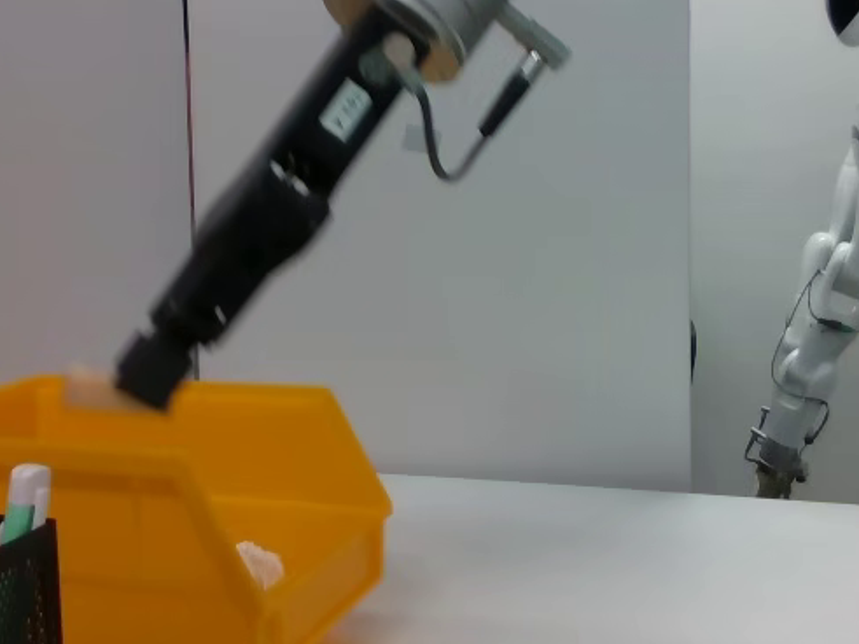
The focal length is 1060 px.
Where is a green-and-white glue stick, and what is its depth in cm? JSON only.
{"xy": [21, 503], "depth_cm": 37.5}
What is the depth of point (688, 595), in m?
0.59
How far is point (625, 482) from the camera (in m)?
0.81
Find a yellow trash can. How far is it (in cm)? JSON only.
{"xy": [168, 513], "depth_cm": 43.9}
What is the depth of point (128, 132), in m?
0.83
